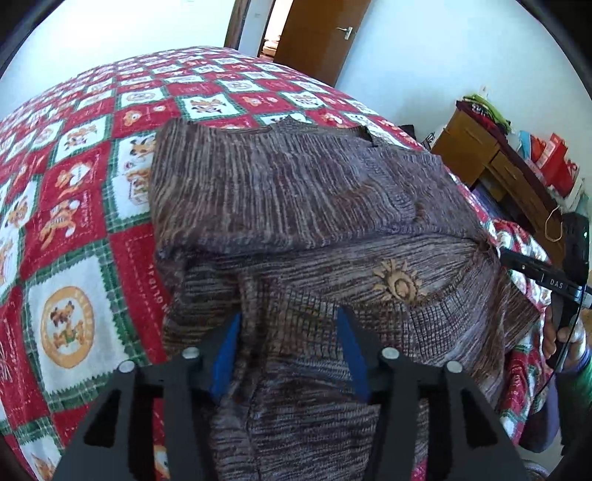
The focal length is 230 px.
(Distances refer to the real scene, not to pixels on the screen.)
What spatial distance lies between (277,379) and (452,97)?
2.05m

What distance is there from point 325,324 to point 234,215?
0.263ft

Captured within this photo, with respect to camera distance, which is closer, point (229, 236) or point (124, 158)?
point (229, 236)

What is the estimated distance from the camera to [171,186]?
129mm

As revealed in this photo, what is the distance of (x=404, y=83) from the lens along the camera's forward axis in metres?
1.37

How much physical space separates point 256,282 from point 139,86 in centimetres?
42.2

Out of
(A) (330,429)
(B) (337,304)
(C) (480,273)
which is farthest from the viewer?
(C) (480,273)

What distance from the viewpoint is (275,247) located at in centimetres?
12.6

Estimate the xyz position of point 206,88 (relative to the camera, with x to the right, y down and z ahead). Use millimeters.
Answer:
(-132, -259, 271)

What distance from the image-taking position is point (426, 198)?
214 mm

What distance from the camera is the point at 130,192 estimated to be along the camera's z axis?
0.431 feet

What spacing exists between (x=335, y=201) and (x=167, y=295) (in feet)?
0.44

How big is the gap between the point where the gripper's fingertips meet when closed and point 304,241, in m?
0.04

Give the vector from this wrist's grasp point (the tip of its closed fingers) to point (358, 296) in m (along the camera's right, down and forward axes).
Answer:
(0.042, -0.008, 0.003)

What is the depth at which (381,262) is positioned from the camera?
15.3 cm

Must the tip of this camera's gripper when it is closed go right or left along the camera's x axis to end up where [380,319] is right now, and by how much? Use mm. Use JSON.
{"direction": "right", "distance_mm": 55}

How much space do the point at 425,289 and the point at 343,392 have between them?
4.10 inches

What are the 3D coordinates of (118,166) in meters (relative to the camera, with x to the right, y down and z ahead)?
(-0.146, -0.073, 0.141)

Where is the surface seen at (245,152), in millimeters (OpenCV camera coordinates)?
(-39, -86, 178)

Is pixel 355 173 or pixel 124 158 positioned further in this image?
pixel 355 173

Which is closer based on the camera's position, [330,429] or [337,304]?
[330,429]

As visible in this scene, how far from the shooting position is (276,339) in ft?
0.35

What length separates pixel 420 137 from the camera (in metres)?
1.55

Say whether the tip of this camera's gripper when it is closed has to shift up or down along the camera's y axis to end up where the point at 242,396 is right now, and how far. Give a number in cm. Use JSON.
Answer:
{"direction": "down", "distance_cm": 3.0}

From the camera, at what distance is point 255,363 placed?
9.7 cm

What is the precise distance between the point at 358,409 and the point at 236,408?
6.1 cm

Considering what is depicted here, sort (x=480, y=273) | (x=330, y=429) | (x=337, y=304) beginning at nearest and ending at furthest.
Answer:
(x=330, y=429)
(x=337, y=304)
(x=480, y=273)
